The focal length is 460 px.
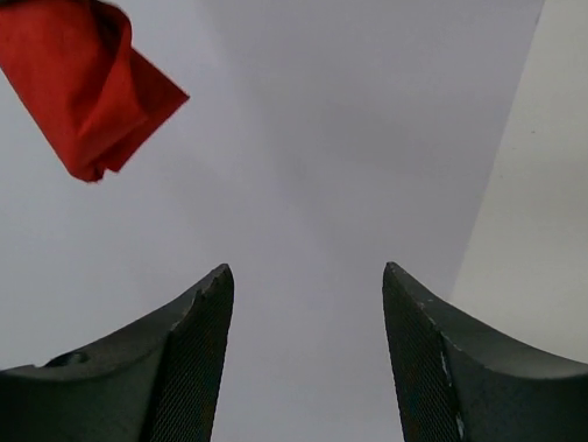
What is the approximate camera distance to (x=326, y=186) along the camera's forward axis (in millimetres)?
616

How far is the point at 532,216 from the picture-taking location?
0.623 meters

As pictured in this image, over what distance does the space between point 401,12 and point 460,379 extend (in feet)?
2.200

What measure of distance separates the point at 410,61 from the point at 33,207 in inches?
20.47

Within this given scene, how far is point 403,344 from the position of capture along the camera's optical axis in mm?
117

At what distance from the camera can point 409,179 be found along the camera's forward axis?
668 mm

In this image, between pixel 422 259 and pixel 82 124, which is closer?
pixel 82 124

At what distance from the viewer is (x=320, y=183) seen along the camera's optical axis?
613 mm

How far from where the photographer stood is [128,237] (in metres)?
0.524

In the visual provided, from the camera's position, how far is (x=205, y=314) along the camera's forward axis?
0.375 ft

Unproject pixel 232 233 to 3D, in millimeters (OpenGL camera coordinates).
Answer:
(-75, -15, -571)

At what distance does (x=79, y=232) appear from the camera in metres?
0.505

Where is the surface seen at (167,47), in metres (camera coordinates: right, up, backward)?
(-0.145, 0.200, -0.531)

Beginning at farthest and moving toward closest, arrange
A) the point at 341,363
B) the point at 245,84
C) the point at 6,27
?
the point at 341,363 → the point at 245,84 → the point at 6,27

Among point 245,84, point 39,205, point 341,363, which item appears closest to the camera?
point 39,205

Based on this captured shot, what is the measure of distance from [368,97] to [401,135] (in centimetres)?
7.5

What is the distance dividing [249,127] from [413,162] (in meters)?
0.253

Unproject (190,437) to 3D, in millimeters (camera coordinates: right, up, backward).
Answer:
(-23, -47, -101)

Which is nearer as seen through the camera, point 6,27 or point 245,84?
point 6,27

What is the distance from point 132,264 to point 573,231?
537 mm

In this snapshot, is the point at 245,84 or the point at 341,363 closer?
the point at 245,84

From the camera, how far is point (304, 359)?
24.52 inches

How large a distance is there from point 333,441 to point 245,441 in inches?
5.31
